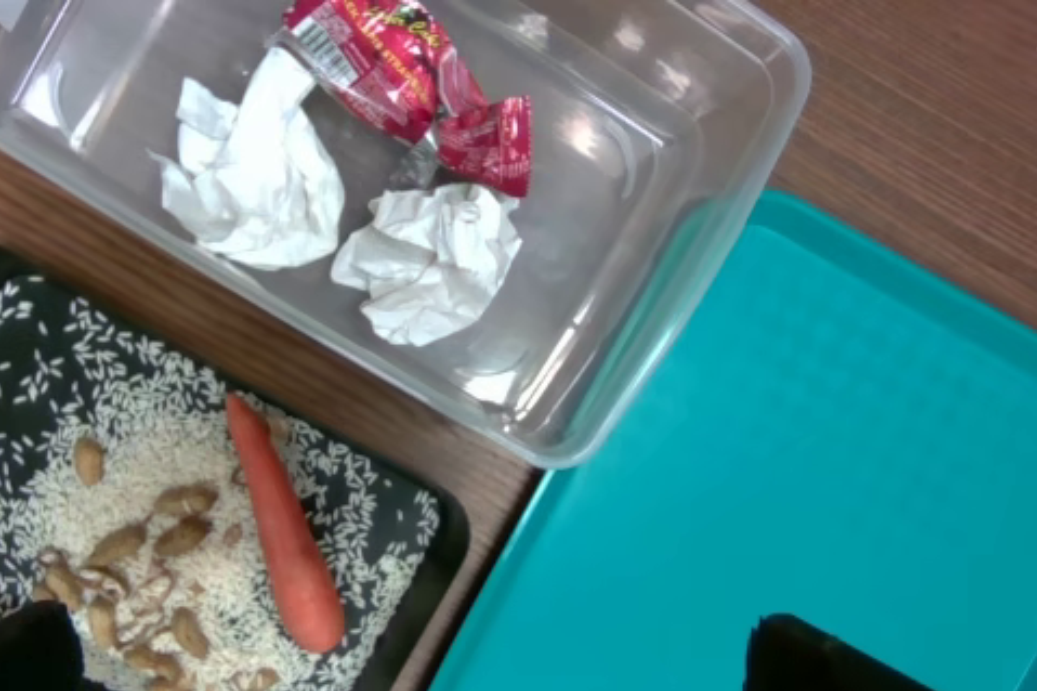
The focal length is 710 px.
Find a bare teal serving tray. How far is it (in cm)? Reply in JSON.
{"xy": [843, 477], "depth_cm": 36.8}
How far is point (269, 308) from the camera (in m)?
0.29
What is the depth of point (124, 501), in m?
0.35
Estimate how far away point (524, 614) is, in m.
0.36
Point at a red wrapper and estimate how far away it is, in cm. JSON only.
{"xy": [373, 44], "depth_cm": 31.7}
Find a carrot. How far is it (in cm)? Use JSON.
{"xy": [306, 588], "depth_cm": 32.8}
